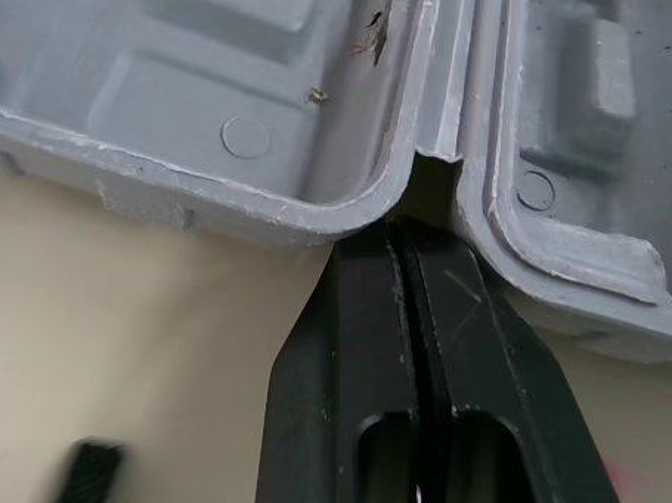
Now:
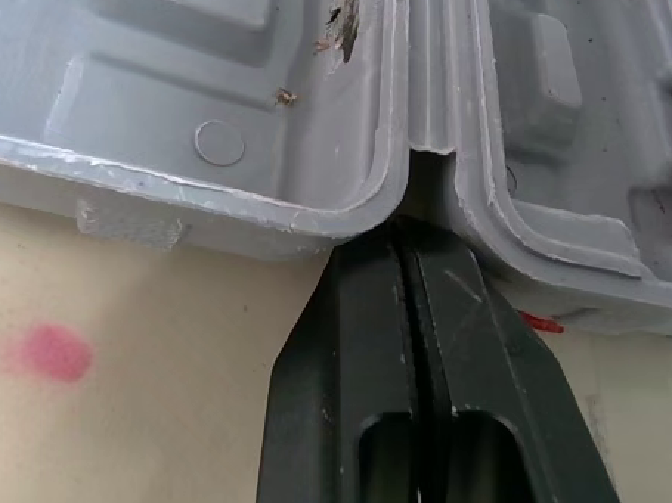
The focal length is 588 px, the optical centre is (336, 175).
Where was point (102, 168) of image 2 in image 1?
moved
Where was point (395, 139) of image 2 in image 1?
moved
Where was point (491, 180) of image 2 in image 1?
moved
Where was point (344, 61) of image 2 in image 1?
moved
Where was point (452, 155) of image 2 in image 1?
moved
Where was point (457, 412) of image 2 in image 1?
on the gripper
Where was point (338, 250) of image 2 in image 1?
on the gripper
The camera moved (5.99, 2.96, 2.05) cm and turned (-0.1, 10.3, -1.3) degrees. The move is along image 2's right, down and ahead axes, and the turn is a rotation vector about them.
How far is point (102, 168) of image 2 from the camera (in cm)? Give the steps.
Same point in image 1: it moved, so can't triangulate
Estimated depth ≈ 6.7 cm
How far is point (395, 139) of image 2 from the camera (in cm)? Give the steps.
Same point in image 1: it moved, so can't triangulate
Estimated depth ≈ 8.2 cm
